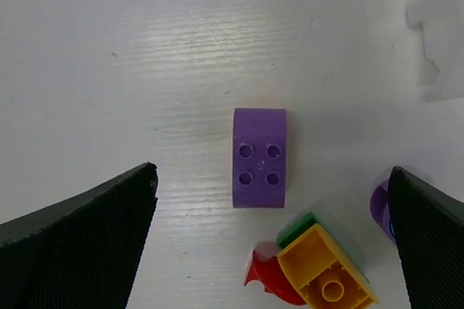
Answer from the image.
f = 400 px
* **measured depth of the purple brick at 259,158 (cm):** 23.3
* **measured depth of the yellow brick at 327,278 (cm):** 23.3
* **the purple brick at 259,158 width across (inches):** 1.2
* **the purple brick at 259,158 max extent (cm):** 6.0
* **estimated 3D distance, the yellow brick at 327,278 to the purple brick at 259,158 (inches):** 3.2
